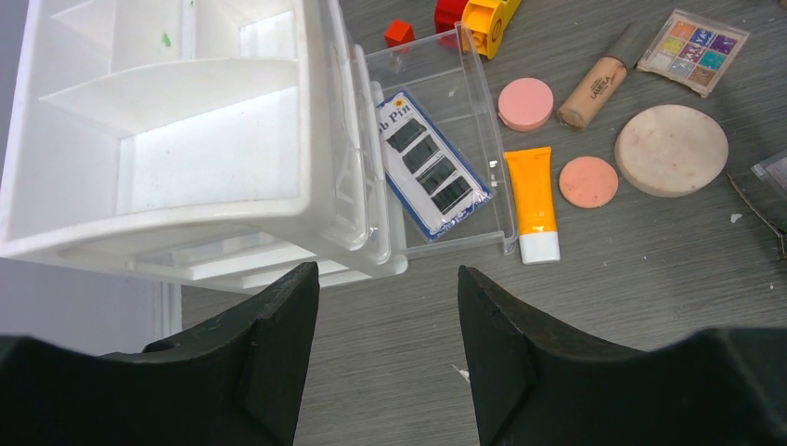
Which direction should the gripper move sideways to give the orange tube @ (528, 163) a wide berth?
Left.
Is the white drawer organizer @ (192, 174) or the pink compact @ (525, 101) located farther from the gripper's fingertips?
The pink compact.
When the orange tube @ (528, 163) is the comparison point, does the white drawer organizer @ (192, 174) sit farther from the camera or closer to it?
Closer.
